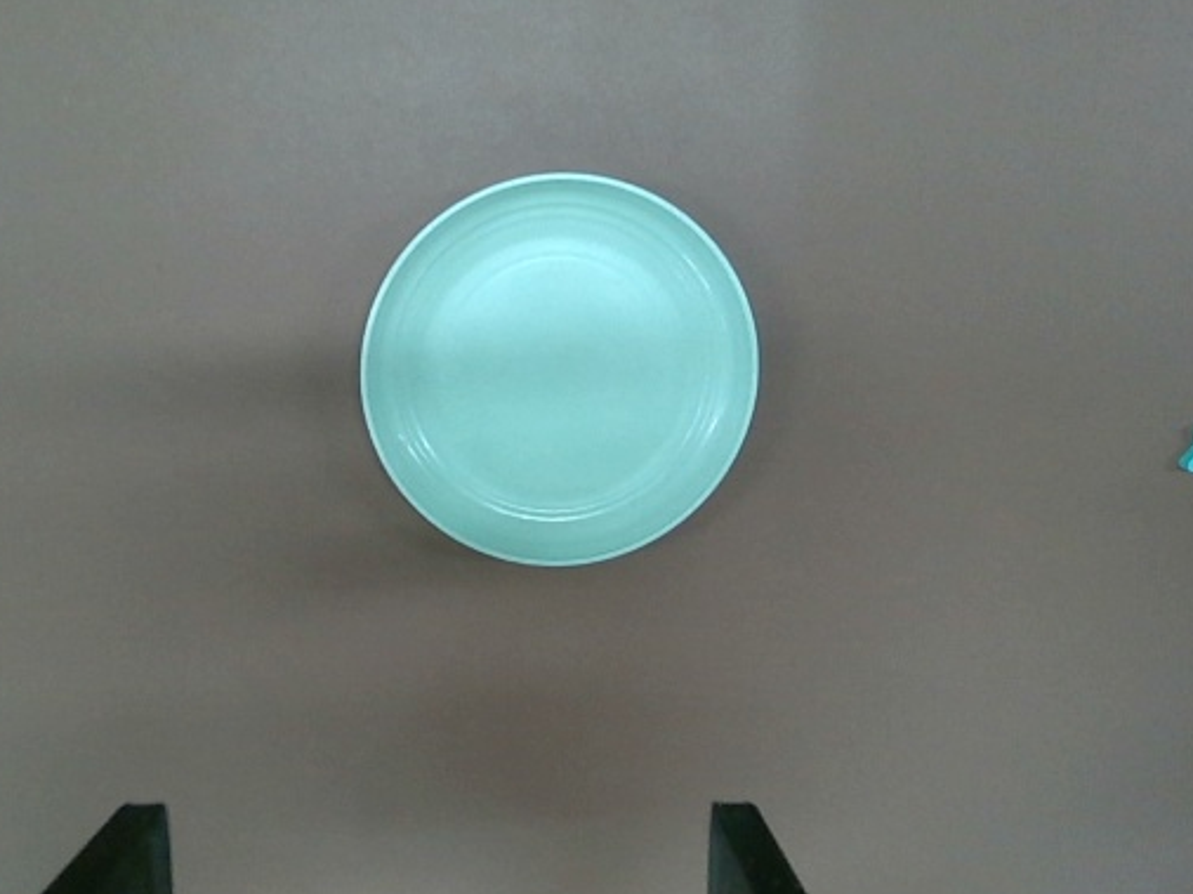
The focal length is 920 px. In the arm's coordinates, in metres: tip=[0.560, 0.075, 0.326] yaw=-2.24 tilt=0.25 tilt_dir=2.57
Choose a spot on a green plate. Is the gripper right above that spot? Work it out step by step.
Green plate: pixel (562, 369)
Spot straight below the gripper: (461, 390)
Error right in the image ~ 0.052 m
Error up in the image ~ 0.010 m
Image right, in the arm's axes = (cos(yaw), sin(yaw)) = (cos(-2.24), sin(-2.24)) = (-0.620, -0.784)
Image up, in the arm's axes = (-sin(yaw), cos(yaw)) = (0.784, -0.620)
Move = error right * image right + error up * image up = 0.052 * (-0.620, -0.784) + 0.010 * (0.784, -0.620) = (-0.024, -0.047) m
New position = tip + move = (0.560, 0.075) + (-0.024, -0.047) = (0.536, 0.028) m
Length of the move = sqrt((-0.024)**2 + (-0.047)**2) = 0.053 m
Lined up (within 0.02 m)? 0.053 >= 0.02, so no
